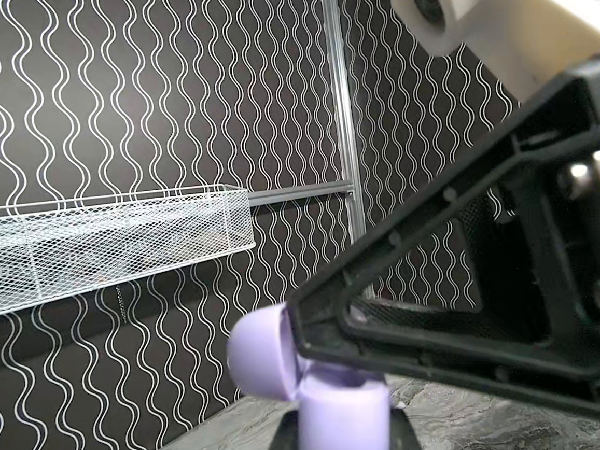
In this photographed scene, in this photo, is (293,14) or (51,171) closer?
(51,171)

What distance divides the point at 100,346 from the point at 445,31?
27.90 inches

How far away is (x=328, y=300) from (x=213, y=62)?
0.830 metres

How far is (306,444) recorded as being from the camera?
0.236 ft

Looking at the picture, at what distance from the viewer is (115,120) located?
2.248 ft

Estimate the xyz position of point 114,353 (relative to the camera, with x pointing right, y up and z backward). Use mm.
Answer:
(-319, -212, -661)

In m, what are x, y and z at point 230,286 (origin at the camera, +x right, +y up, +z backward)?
(-0.151, -0.129, -0.814)

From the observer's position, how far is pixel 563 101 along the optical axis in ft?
0.201

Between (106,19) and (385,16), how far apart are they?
0.629m

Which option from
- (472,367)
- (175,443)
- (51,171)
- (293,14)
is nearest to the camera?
(472,367)

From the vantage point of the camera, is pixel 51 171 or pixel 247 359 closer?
pixel 247 359

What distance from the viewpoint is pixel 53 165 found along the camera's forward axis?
0.623 metres

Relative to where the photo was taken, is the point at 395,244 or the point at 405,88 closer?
the point at 395,244

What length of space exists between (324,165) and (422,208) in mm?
958

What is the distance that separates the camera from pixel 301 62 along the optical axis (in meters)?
0.974

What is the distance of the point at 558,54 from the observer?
0.298ft

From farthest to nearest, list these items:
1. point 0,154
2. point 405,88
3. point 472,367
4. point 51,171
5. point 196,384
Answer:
point 405,88
point 196,384
point 51,171
point 0,154
point 472,367

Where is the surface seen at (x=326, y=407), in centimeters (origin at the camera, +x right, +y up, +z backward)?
(0.6, -3.5, -7.0)

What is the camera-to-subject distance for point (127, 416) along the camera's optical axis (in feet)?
2.183

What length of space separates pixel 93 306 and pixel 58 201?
170 mm

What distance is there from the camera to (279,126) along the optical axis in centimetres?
92.5

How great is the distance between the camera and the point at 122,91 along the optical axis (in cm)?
69.6

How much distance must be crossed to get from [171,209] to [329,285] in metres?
0.559
